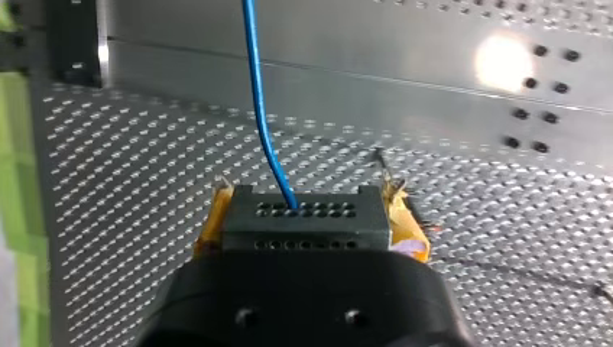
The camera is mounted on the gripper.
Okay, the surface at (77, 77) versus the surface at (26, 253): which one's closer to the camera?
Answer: the surface at (77, 77)
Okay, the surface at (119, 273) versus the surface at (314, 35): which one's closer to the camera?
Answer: the surface at (314, 35)
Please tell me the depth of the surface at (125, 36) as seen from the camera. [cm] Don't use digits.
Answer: forty-five centimetres
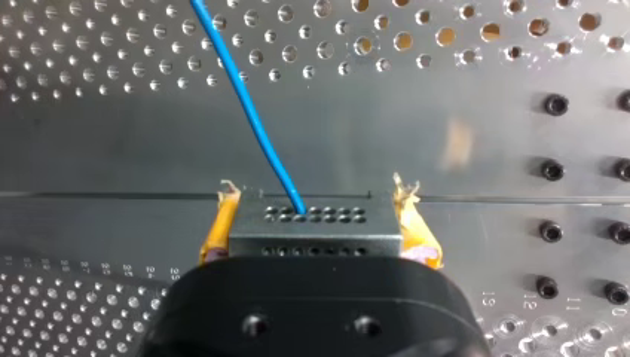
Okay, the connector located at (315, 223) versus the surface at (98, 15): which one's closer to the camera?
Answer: the connector located at (315, 223)
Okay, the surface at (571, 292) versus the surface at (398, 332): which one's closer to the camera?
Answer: the surface at (398, 332)
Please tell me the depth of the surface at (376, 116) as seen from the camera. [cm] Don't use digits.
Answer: twenty-three centimetres
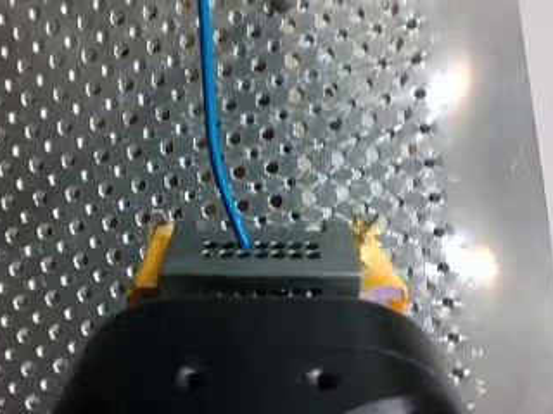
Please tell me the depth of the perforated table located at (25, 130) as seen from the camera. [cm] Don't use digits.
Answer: thirty-two centimetres
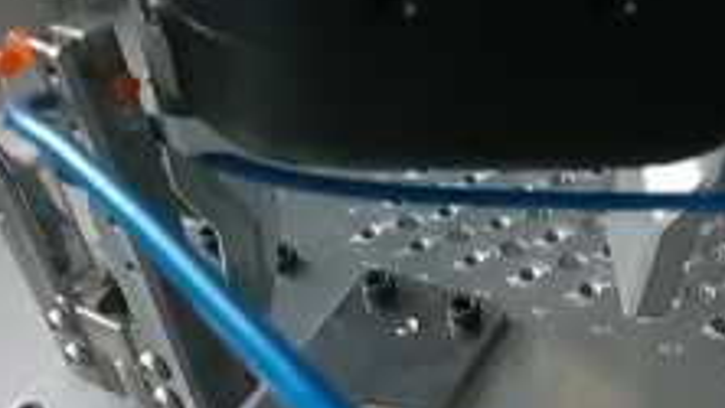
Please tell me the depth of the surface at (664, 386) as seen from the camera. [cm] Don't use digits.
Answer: twenty-seven centimetres
